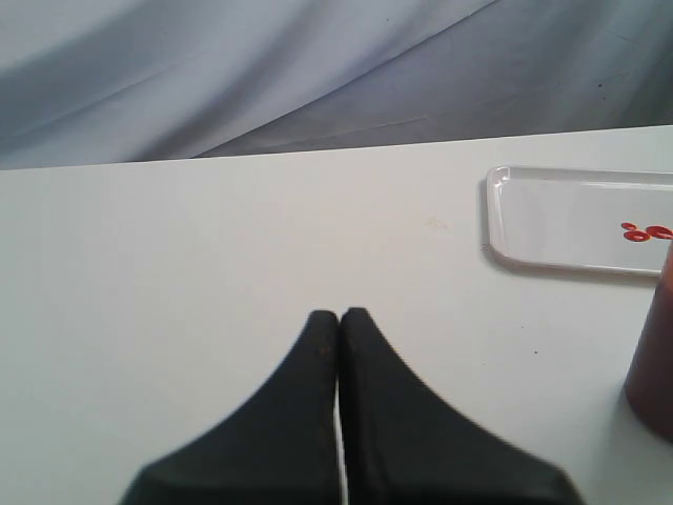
### Where in the image do you see the white tray, and how far from the camera (in mm)?
(547,237), 481 millimetres

